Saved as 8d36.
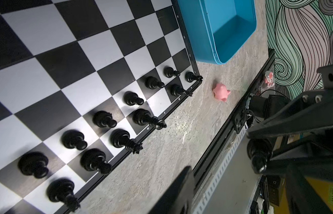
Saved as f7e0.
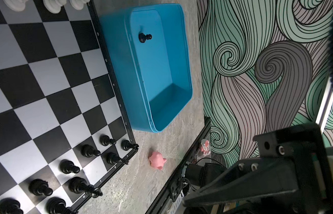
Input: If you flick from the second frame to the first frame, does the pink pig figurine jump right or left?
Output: Right
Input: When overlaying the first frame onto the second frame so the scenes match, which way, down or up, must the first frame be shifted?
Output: Down
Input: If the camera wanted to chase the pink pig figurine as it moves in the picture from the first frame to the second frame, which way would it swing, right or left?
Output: Left
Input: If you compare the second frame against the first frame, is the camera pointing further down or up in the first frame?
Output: Down
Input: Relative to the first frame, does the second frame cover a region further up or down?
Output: Up
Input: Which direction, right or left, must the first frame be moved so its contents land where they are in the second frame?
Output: Left
